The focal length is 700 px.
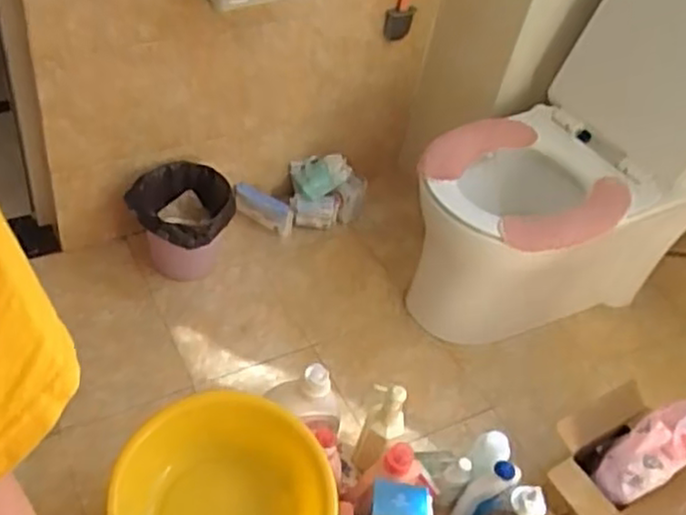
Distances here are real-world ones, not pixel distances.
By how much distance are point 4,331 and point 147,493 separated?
934mm

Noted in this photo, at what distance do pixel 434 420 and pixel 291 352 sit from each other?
13.88 inches

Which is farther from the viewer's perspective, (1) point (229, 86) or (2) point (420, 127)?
(2) point (420, 127)

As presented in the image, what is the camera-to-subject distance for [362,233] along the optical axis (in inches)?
81.54

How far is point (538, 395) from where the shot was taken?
5.253 ft

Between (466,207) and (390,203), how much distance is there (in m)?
0.65

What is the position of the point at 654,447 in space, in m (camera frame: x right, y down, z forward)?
(0.512, 0.316, 1.289)

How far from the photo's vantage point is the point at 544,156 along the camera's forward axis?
5.536ft

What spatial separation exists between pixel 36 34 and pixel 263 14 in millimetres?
494

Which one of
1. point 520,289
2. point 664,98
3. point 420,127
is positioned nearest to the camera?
point 664,98

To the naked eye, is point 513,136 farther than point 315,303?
No

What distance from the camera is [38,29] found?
1.25m

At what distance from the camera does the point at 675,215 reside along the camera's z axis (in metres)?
1.64

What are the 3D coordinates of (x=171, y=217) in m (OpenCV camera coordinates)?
(-0.434, -0.102, 1.707)

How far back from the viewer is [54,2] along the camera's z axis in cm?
122.5

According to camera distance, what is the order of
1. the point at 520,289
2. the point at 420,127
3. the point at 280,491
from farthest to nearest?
the point at 420,127 → the point at 520,289 → the point at 280,491

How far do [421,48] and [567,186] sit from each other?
0.54m

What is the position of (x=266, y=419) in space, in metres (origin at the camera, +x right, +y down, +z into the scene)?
(-0.139, 0.284, 1.235)

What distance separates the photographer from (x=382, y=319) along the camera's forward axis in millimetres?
1784

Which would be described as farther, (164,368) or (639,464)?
(164,368)

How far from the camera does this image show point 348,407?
1.58 metres

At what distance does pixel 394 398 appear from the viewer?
1.29 metres

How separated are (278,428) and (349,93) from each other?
40.44 inches
